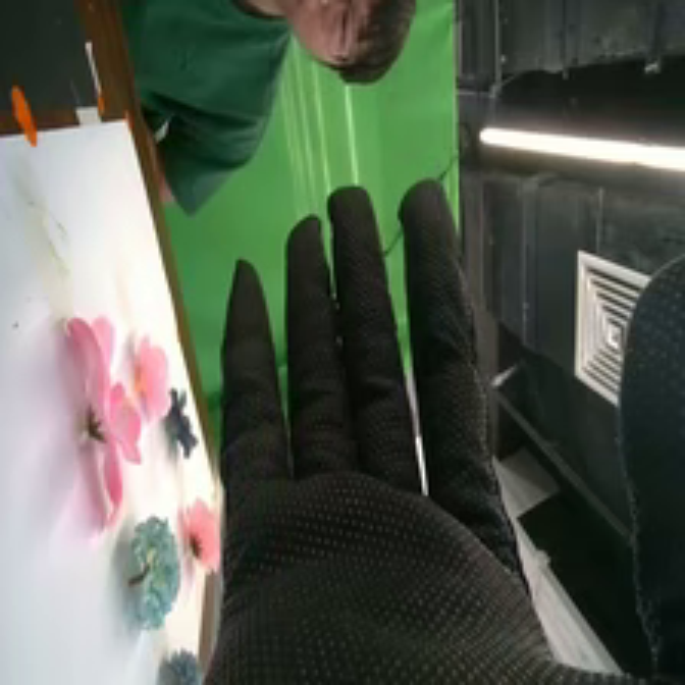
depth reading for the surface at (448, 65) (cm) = 131
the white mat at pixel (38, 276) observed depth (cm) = 19
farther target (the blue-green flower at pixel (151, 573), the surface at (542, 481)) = surface at (542, 481)
